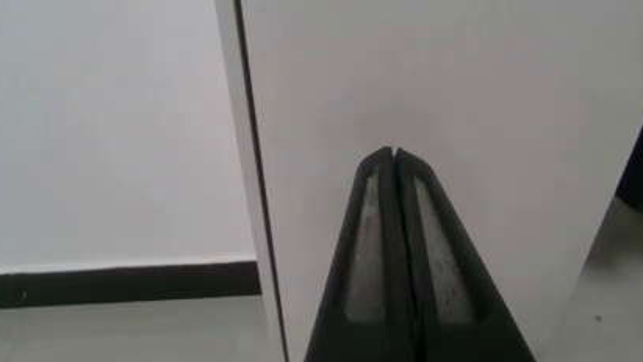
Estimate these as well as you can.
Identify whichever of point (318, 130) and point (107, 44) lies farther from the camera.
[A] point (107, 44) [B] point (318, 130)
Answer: A
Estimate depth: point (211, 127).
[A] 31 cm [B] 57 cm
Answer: B
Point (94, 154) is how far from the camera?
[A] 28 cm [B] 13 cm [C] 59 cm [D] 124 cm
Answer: C
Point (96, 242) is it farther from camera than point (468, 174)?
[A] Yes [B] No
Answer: A
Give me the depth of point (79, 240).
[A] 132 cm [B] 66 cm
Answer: B
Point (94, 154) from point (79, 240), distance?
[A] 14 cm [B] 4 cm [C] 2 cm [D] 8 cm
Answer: A
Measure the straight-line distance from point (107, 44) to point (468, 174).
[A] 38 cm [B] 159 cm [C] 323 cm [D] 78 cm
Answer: A
